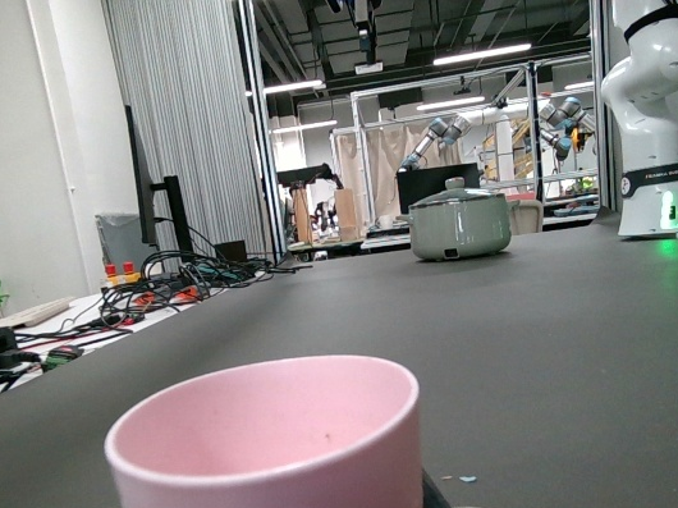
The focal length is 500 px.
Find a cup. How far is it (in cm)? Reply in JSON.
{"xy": [269, 483], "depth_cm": 8.8}
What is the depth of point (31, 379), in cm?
55.1
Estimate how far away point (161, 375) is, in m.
0.489
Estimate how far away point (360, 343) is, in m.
0.508
